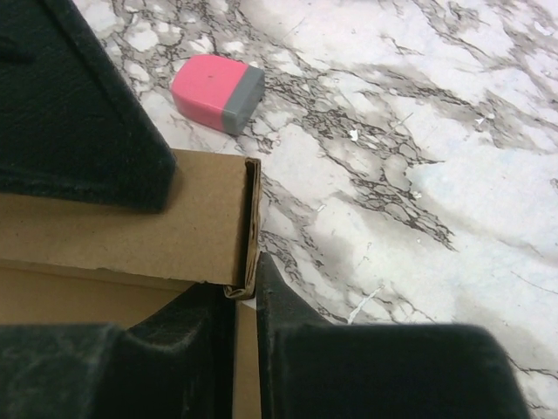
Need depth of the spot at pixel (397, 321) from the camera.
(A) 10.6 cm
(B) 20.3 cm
(B) 20.3 cm

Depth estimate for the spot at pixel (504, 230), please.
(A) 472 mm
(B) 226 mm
(B) 226 mm

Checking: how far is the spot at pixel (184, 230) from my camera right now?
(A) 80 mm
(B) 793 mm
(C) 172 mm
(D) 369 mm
(A) 80 mm

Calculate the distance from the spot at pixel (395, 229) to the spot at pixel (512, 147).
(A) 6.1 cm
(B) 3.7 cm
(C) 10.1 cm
(C) 10.1 cm

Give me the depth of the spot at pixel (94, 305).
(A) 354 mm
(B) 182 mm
(B) 182 mm

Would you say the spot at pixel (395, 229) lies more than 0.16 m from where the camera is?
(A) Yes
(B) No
(A) Yes

